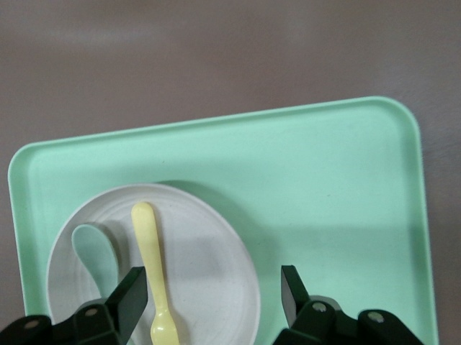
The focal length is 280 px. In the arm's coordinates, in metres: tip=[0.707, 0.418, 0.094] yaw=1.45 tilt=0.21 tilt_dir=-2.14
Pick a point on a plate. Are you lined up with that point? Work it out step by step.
Plate: pixel (209, 267)
Going straight down, the gripper lands at: (236, 239)
Offset right in the image ≈ -0.027 m
Offset up in the image ≈ -0.028 m
Image right, in the arm's axes = (cos(yaw), sin(yaw)) = (cos(1.45), sin(1.45)) = (0.121, 0.993)
Image up, in the arm's axes = (-sin(yaw), cos(yaw)) = (-0.993, 0.121)
Move = offset right × image right + offset up × image up = -0.027 × (0.121, 0.993) + (-0.028) × (-0.993, 0.121) = (0.025, -0.030) m
New position = tip + move = (0.707, 0.418) + (0.025, -0.030) = (0.732, 0.388) m
Length of the move = √(0.025² + (-0.030)²) = 0.039 m
Lined up (within 0.02 m)? 0.039 ≥ 0.02, so no
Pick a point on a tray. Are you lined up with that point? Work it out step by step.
Tray: pixel (338, 187)
Going straight down, the gripper lands at: (236, 239)
Offset right in the image ≈ 0.086 m
Offset up in the image ≈ 0.045 m
Image right, in the arm's axes = (cos(yaw), sin(yaw)) = (cos(1.45), sin(1.45)) = (0.121, 0.993)
Image up, in the arm's axes = (-sin(yaw), cos(yaw)) = (-0.993, 0.121)
Move = offset right × image right + offset up × image up = 0.086 × (0.121, 0.993) + 0.045 × (-0.993, 0.121) = (-0.034, 0.091) m
New position = tip + move = (0.707, 0.418) + (-0.034, 0.091) = (0.673, 0.509) m
Length of the move = √((-0.034)² + 0.091²) = 0.097 m
Lined up (within 0.02 m)? 0.097 ≥ 0.02, so no
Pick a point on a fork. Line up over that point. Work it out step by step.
Fork: pixel (153, 267)
Going straight down, the gripper lands at: (236, 239)
Offset right in the image ≈ -0.076 m
Offset up in the image ≈ -0.027 m
Image right, in the arm's axes = (cos(yaw), sin(yaw)) = (cos(1.45), sin(1.45)) = (0.121, 0.993)
Image up, in the arm's axes = (-sin(yaw), cos(yaw)) = (-0.993, 0.121)
Move = offset right × image right + offset up × image up = -0.076 × (0.121, 0.993) + (-0.027) × (-0.993, 0.121) = (0.018, -0.079) m
New position = tip + move = (0.707, 0.418) + (0.018, -0.079) = (0.725, 0.339) m
Length of the move = √(0.018² + (-0.079)²) = 0.081 m
Already lined up (within 0.02 m)? 0.081 ≥ 0.02, so no
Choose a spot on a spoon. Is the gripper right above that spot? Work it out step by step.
Spoon: pixel (94, 251)
Going straight down, the gripper lands at: (236, 239)
Offset right in the image ≈ -0.127 m
Offset up in the image ≈ -0.012 m
Image right, in the arm's axes = (cos(yaw), sin(yaw)) = (cos(1.45), sin(1.45)) = (0.121, 0.993)
Image up, in the arm's axes = (-sin(yaw), cos(yaw)) = (-0.993, 0.121)
Move = offset right × image right + offset up × image up = -0.127 × (0.121, 0.993) + (-0.012) × (-0.993, 0.121) = (-0.003, -0.128) m
New position = tip + move = (0.707, 0.418) + (-0.003, -0.128) = (0.704, 0.290) m
Length of the move = √((-0.003)² + (-0.128)²) = 0.128 m
Lined up (within 0.02 m)? 0.128 ≥ 0.02, so no
